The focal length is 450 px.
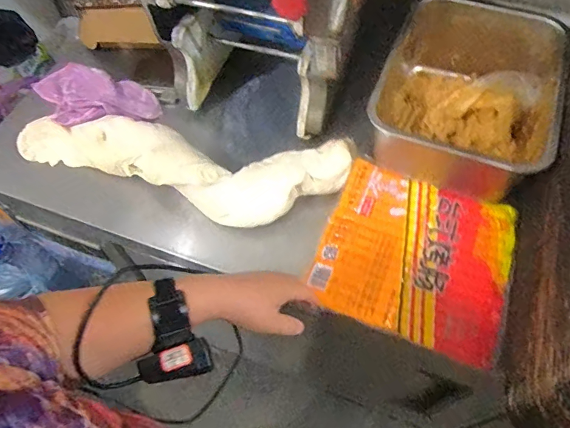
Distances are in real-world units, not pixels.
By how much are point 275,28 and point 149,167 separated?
0.33 metres

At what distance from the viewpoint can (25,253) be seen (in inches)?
45.53

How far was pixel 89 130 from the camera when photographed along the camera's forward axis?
2.585ft

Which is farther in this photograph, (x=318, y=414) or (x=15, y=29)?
(x=318, y=414)

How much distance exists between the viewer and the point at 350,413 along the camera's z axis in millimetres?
1298

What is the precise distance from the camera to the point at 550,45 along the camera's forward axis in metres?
0.79

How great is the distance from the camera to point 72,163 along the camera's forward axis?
31.55 inches

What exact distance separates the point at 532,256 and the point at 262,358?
0.91m

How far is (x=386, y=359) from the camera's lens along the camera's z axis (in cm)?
130.6

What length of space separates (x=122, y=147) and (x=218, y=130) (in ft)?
0.58

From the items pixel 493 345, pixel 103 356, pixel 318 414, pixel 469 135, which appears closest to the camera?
pixel 103 356

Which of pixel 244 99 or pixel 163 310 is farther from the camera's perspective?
pixel 244 99

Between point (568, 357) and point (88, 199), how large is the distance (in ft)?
2.50

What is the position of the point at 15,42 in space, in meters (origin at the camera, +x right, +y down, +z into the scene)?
(-0.672, -0.428, 1.102)

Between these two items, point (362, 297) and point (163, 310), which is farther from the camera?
point (362, 297)

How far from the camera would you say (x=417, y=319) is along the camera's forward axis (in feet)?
2.00

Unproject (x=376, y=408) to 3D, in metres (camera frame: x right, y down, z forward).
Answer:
(0.261, 0.556, 1.283)

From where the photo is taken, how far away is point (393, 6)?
1016 millimetres

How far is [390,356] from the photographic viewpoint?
130.5cm

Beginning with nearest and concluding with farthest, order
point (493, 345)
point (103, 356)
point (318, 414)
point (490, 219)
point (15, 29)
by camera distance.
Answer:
point (103, 356)
point (493, 345)
point (490, 219)
point (15, 29)
point (318, 414)

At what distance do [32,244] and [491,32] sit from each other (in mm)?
1162

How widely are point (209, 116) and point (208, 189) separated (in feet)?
0.78

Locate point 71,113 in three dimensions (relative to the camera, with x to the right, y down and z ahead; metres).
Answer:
(-0.390, -0.183, 0.809)
